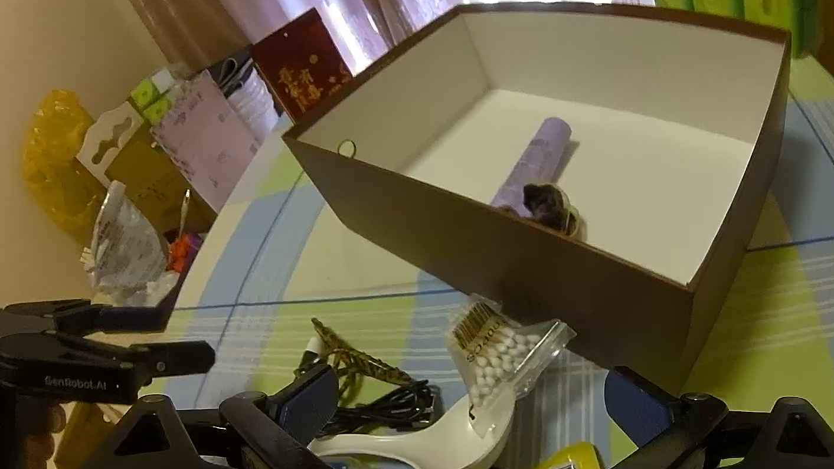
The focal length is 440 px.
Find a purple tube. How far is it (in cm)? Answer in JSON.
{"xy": [539, 161], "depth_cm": 35.8}
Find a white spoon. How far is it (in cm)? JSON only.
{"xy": [450, 451], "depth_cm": 23.8}
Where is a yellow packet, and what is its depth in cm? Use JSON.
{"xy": [572, 467], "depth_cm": 21.4}
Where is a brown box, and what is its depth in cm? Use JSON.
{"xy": [673, 102], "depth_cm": 34.5}
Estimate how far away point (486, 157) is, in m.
0.419
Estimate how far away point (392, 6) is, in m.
1.267
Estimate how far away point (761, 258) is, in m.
0.257
